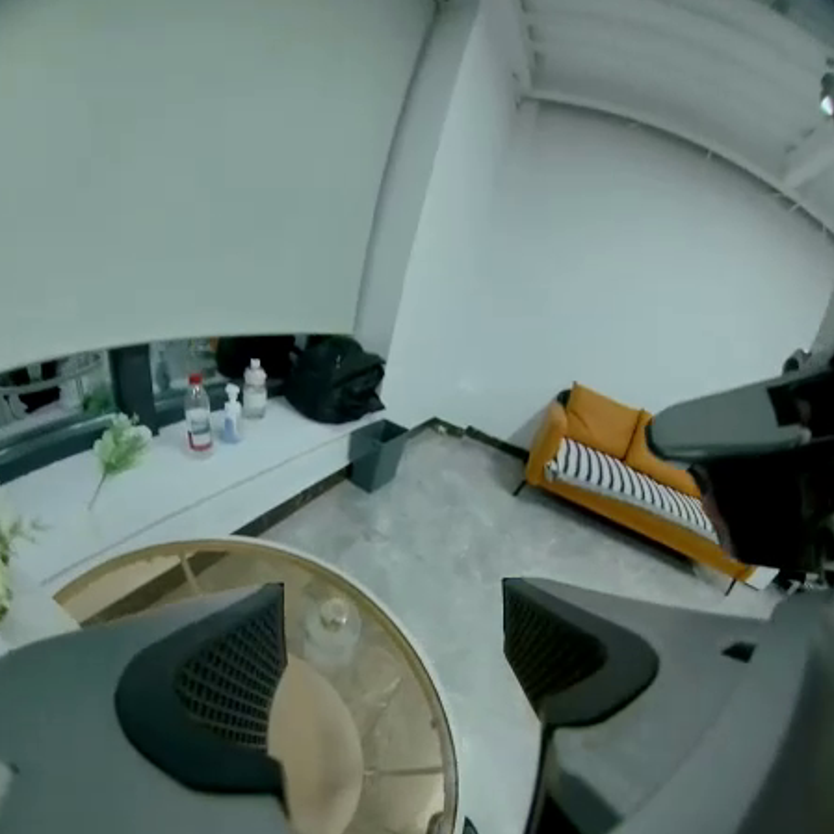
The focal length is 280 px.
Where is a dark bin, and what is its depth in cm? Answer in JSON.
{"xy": [376, 446], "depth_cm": 125.2}
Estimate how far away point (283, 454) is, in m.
0.945
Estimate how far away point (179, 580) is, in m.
0.402
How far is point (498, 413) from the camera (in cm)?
218.1
